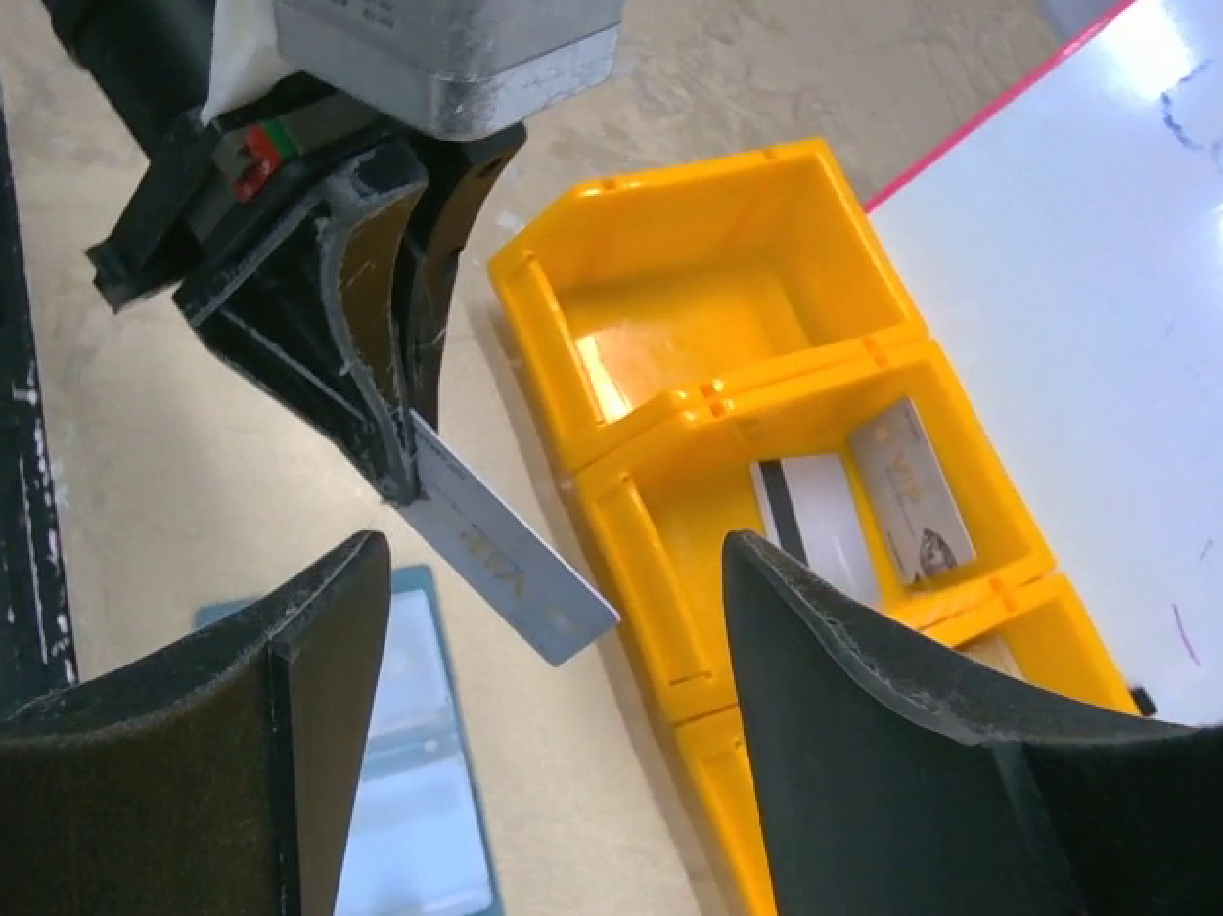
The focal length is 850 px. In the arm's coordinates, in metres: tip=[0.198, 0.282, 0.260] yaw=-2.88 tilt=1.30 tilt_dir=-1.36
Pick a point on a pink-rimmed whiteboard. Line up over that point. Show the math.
Pink-rimmed whiteboard: at (1208, 233)
Going straight down, the gripper lands at: (457, 710)
Offset right in the picture ≈ 0.325 m
Offset up in the picture ≈ 0.204 m
Picture right, in the arm's axes = (cos(yaw), sin(yaw)) = (cos(-2.88), sin(-2.88)) = (-0.966, -0.259)
Picture up, in the arm's axes = (-sin(yaw), cos(yaw)) = (0.259, -0.966)
Move = offset right * picture right + offset up * picture up = 0.325 * (-0.966, -0.259) + 0.204 * (0.259, -0.966) = (-0.261, -0.281) m
Target = tip + move = (0.198, 0.282) + (-0.261, -0.281) = (-0.063, 0.001) m
Distance to move = sqrt((-0.261)^2 + (-0.281)^2) = 0.384 m
Lined up before the move (within 0.02 m)? 0.384 >= 0.02, so no
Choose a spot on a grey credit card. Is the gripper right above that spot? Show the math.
Grey credit card: at (511, 566)
Going straight down, the gripper lands at: (457, 710)
Offset right in the picture ≈ 0.004 m
Offset up in the picture ≈ 0.023 m
Picture right, in the arm's axes = (cos(yaw), sin(yaw)) = (cos(-2.88), sin(-2.88)) = (-0.966, -0.259)
Picture up, in the arm's axes = (-sin(yaw), cos(yaw)) = (0.259, -0.966)
Move = offset right * picture right + offset up * picture up = 0.004 * (-0.966, -0.259) + 0.023 * (0.259, -0.966) = (0.002, -0.023) m
Target = tip + move = (0.198, 0.282) + (0.002, -0.023) = (0.200, 0.259) m
Distance to move = sqrt(0.002^2 + (-0.023)^2) = 0.023 m
Lined up (within 0.02 m)? 0.023 >= 0.02, so no
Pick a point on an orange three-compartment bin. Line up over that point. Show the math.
Orange three-compartment bin: at (699, 233)
Going straight down, the gripper lands at: (457, 710)
Offset right in the picture ≈ 0.115 m
Offset up in the picture ≈ 0.247 m
Picture right, in the arm's axes = (cos(yaw), sin(yaw)) = (cos(-2.88), sin(-2.88)) = (-0.966, -0.259)
Picture up, in the arm's axes = (-sin(yaw), cos(yaw)) = (0.259, -0.966)
Move = offset right * picture right + offset up * picture up = 0.115 * (-0.966, -0.259) + 0.247 * (0.259, -0.966) = (-0.047, -0.268) m
Target = tip + move = (0.198, 0.282) + (-0.047, -0.268) = (0.151, 0.014) m
Distance to move = sqrt((-0.047)^2 + (-0.268)^2) = 0.272 m
Lined up before the move (within 0.02 m)? 0.272 >= 0.02, so no
